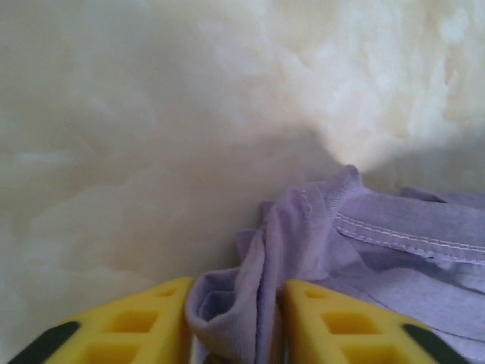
- Give the two-axis move, ignoring depth, that centers the gripper on the t-shirt at pixel (380,243).
A. left 2.1 in, up 0.0 in
B. right 2.1 in, up 0.0 in
- B.
- How far ahead of the fingertips is the t-shirt at pixel (380,243), measured along the gripper's pointing direction?
A. 0.5 in
B. 1.0 in
C. 0.2 in
D. 0.1 in
- B.
